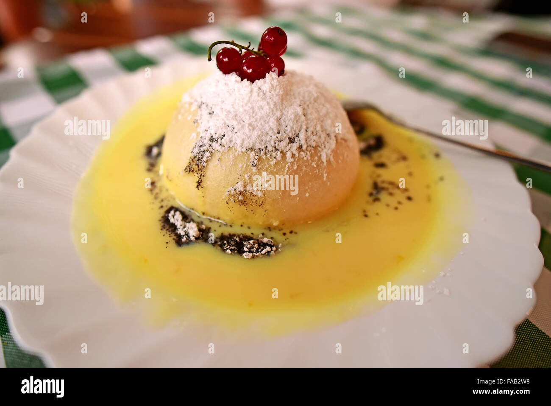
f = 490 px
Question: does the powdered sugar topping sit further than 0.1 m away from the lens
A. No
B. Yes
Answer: B

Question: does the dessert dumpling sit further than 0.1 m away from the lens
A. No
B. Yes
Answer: B

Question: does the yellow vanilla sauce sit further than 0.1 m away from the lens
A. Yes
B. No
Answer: A

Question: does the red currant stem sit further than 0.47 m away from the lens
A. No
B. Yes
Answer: A

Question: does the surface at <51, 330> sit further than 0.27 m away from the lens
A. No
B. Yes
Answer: A

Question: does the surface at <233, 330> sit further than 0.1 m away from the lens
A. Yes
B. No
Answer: A

